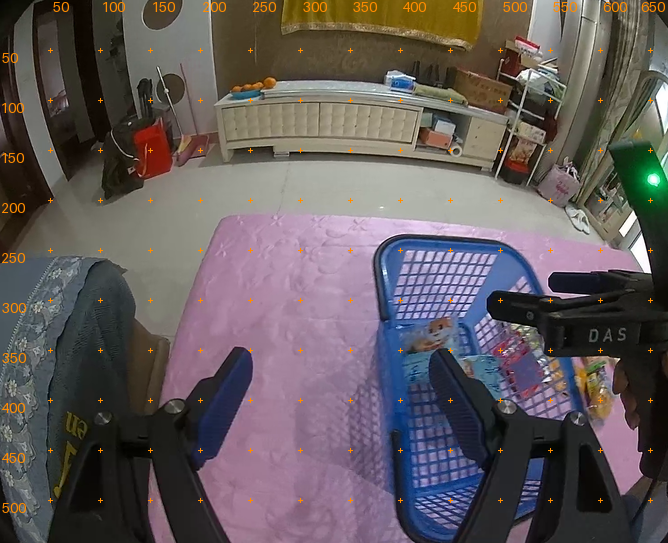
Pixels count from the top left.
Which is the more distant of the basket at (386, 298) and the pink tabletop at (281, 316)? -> the pink tabletop
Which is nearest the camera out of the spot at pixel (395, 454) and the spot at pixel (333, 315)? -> the spot at pixel (395, 454)
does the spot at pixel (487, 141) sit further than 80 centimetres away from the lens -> yes
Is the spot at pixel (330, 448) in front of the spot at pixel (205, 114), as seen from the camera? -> yes
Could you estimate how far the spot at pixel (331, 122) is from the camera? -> 128.1 centimetres
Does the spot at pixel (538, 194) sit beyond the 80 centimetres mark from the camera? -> yes
